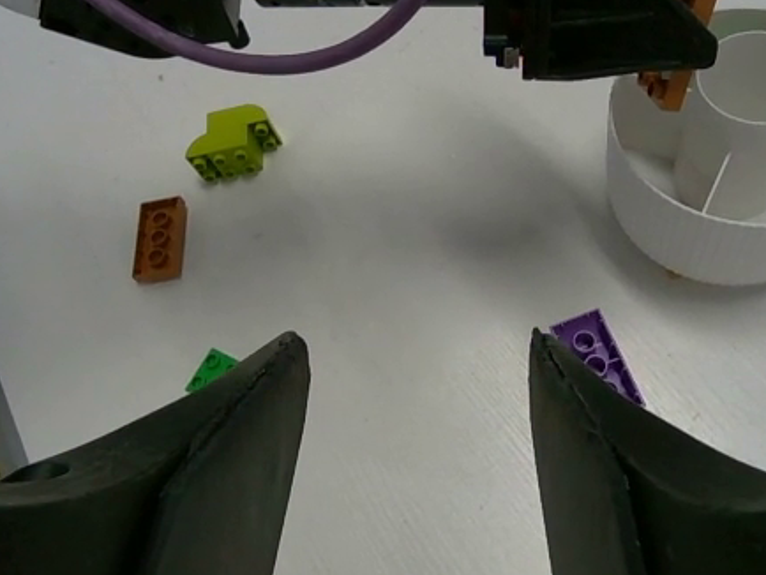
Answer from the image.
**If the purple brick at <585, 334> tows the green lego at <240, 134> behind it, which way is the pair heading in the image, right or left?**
right

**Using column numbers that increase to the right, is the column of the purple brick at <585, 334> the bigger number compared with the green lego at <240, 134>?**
yes

